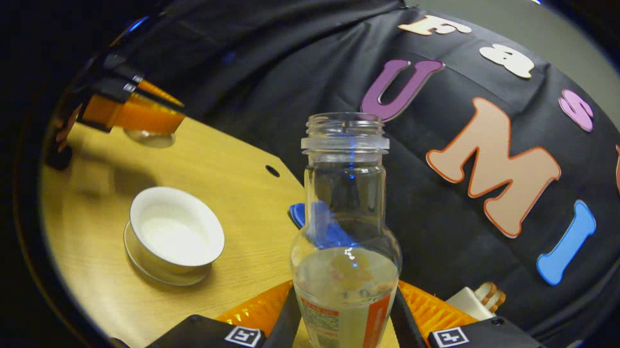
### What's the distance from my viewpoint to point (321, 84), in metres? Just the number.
0.799

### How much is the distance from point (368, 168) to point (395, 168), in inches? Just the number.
20.4

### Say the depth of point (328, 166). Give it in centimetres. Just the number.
8.0

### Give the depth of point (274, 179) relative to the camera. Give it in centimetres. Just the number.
65.1

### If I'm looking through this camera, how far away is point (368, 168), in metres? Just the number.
0.079

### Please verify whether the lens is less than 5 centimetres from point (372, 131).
no

